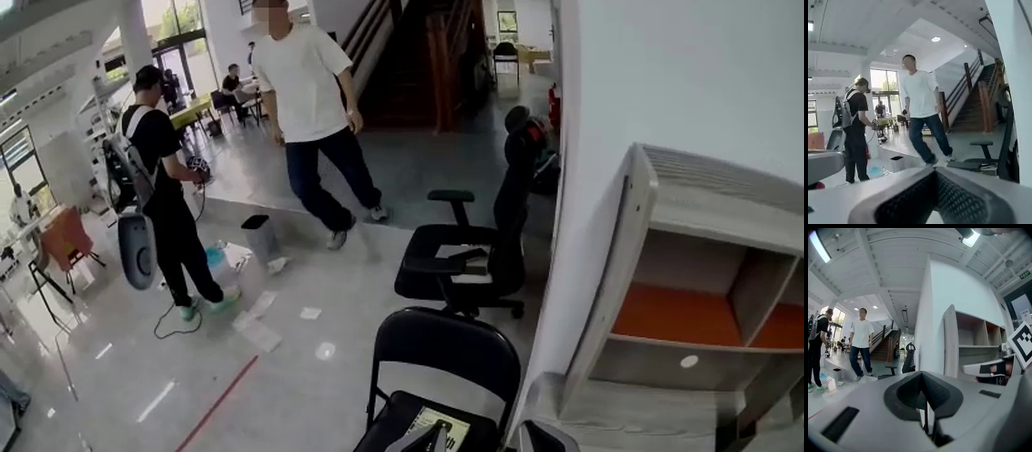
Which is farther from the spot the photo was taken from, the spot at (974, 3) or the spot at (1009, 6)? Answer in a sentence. The more distant is the spot at (974, 3).
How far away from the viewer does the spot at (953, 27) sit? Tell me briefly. Roughly 2.40 metres.
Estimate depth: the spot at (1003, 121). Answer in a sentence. It's about 3.65 metres away.
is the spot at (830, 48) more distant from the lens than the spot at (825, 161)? Yes.
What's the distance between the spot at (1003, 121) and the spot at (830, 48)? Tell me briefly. Around 4.94 metres.
